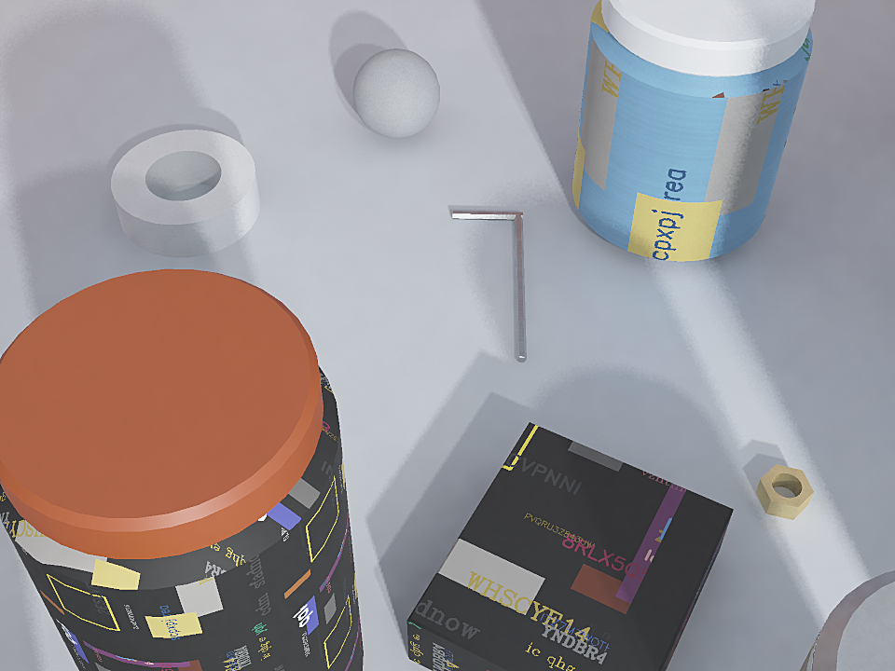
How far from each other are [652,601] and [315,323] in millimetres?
181

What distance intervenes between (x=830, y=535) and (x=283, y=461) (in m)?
0.232

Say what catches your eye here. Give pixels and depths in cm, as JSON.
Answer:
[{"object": "box", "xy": [569, 568], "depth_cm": 36.9}]

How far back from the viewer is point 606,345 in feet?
1.526

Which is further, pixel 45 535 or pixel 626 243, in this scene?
pixel 626 243

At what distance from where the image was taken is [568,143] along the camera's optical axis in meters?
0.545

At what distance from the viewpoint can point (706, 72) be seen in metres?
0.421

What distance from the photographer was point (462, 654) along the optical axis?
0.355 meters

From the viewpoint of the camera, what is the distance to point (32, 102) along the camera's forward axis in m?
0.563

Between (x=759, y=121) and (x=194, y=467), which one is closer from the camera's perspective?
(x=194, y=467)

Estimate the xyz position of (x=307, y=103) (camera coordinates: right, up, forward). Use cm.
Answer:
(-6.7, 11.0, 56.4)

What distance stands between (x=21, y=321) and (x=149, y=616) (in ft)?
0.798

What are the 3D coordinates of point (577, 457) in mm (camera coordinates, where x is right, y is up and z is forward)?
(44, -41, 396)

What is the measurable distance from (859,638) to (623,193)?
25.2cm

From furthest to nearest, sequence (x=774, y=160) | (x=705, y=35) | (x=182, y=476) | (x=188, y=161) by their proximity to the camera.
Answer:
(x=188, y=161) > (x=774, y=160) > (x=705, y=35) > (x=182, y=476)

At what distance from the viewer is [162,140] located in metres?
0.516

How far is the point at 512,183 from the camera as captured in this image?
1.730ft

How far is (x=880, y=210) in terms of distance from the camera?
51.7 cm
